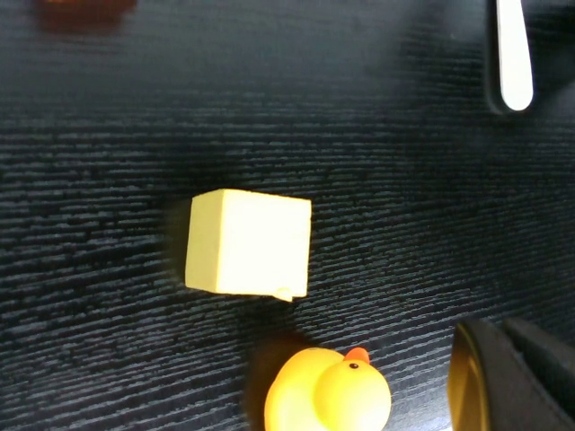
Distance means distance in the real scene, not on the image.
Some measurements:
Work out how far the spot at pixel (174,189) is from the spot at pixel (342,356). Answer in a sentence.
The distance of the spot at pixel (174,189) from the spot at pixel (342,356) is about 9.8 cm.

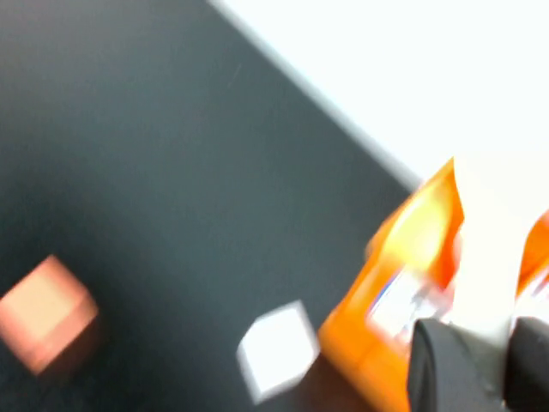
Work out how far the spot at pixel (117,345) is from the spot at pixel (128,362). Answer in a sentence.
The distance of the spot at pixel (117,345) from the spot at pixel (128,362) is about 1.4 cm.

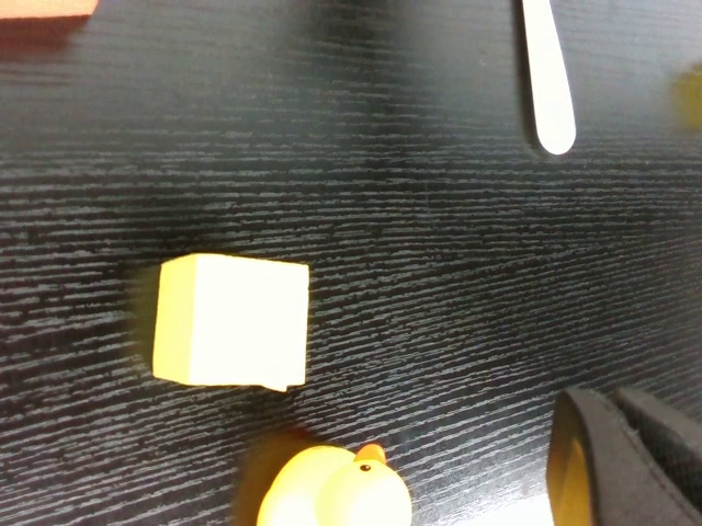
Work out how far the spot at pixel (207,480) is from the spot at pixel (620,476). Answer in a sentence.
The distance of the spot at pixel (207,480) from the spot at pixel (620,476) is about 16.0 cm.

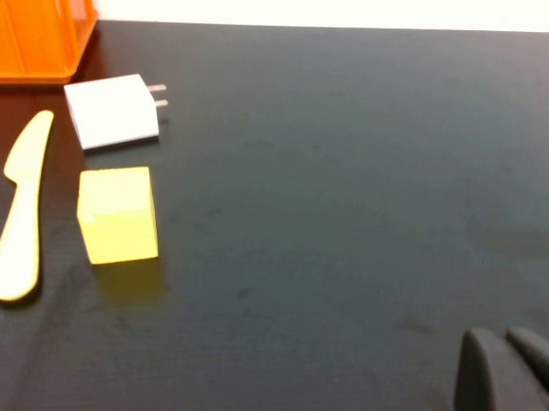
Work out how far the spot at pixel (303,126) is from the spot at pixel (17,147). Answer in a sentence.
The distance of the spot at pixel (303,126) from the spot at pixel (17,147) is about 20.2 cm.

